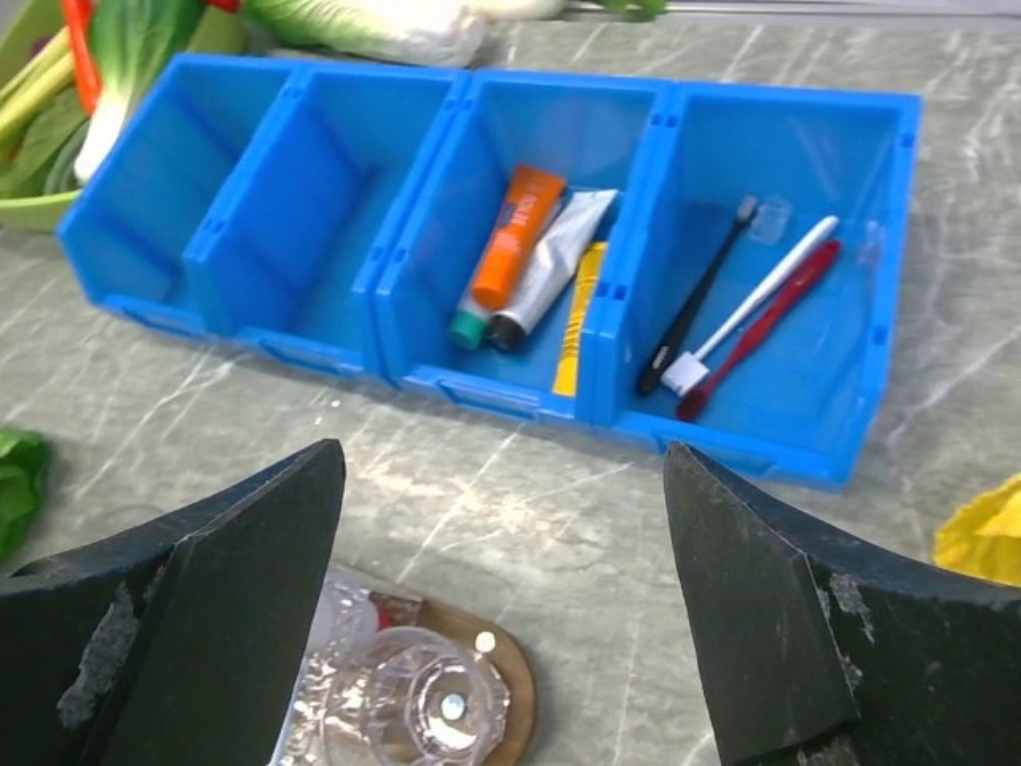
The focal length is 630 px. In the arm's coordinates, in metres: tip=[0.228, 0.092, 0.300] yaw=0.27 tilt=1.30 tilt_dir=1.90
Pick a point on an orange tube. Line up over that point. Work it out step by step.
Orange tube: pixel (533, 192)
Going straight down, the gripper lands at: (621, 586)
Offset right in the picture ≈ -0.050 m
Offset up in the picture ≈ 0.312 m
Picture right, in the arm's axes = (cos(yaw), sin(yaw)) = (cos(0.27), sin(0.27)) = (0.964, 0.267)
Picture up, in the arm's axes = (-sin(yaw), cos(yaw)) = (-0.267, 0.964)
Move = offset right × picture right + offset up × picture up = -0.050 × (0.964, 0.267) + 0.312 × (-0.267, 0.964) = (-0.132, 0.287) m
New position = tip + move = (0.228, 0.092) + (-0.132, 0.287) = (0.096, 0.379) m
Length of the move = √((-0.132)² + 0.287²) = 0.316 m
Already lined up (within 0.02 m)? 0.316 ≥ 0.02, so no
